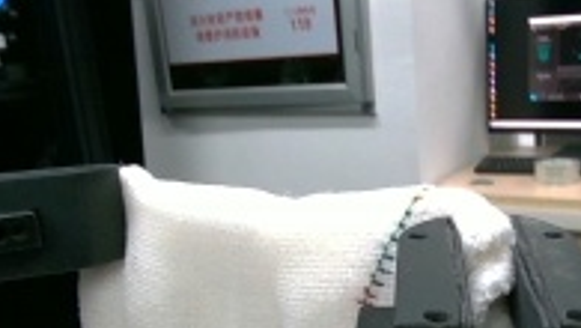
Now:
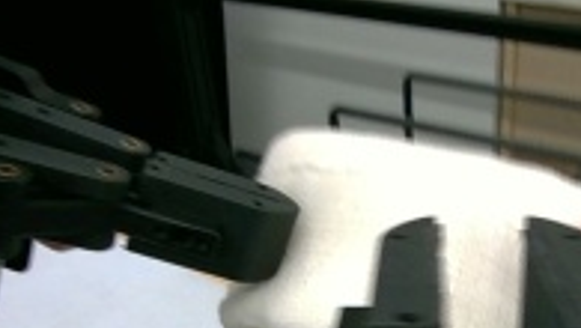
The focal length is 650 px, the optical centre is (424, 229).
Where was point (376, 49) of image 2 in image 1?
hidden
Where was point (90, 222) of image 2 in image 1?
moved
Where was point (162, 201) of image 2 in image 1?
moved
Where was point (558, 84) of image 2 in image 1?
hidden
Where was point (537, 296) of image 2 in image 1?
on the gripper
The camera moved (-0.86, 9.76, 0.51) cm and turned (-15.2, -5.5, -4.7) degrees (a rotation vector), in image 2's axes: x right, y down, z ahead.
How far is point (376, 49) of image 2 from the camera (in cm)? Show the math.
Same point in image 1: hidden, so can't triangulate
Depth ≈ 165.6 cm
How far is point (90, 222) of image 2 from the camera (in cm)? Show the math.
Same point in image 1: it moved, so can't triangulate
Depth ≈ 15.8 cm
